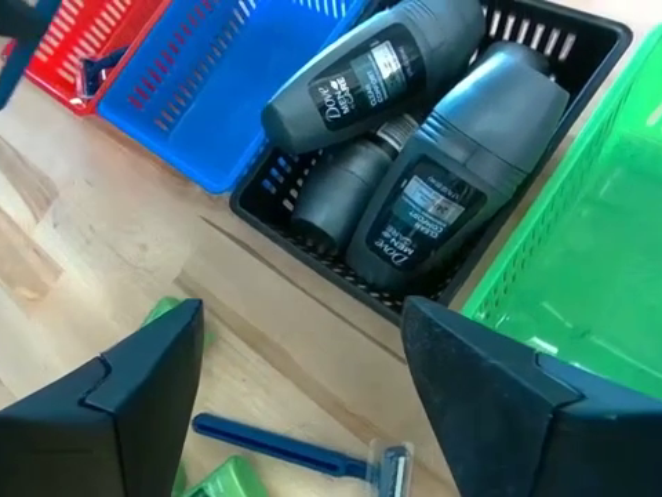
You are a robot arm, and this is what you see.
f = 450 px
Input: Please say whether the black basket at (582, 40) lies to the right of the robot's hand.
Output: yes
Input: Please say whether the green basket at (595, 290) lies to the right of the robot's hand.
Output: yes
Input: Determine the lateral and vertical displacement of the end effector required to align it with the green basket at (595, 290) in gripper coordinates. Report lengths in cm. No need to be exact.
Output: right: 14 centimeters / down: 4 centimeters
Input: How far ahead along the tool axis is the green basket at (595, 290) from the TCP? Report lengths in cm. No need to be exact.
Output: around 9 centimeters
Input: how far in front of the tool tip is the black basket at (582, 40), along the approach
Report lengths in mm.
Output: around 117 millimeters
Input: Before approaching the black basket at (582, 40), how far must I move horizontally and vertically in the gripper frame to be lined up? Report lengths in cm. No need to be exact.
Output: right: 13 centimeters / up: 7 centimeters
